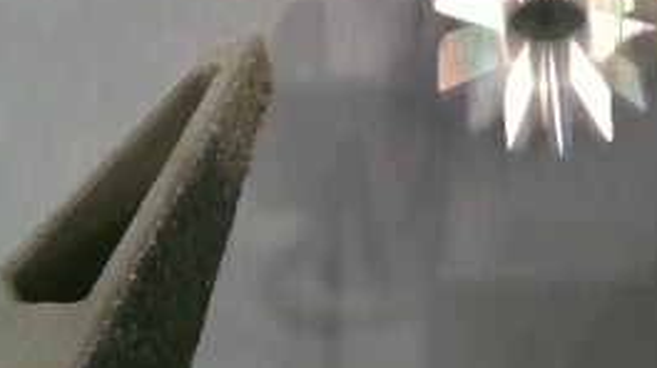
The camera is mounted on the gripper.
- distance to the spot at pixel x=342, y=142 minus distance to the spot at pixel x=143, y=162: 7.3 cm
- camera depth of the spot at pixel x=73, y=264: 9.3 cm
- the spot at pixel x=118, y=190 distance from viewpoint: 10.0 cm
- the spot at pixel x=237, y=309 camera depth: 19.9 cm
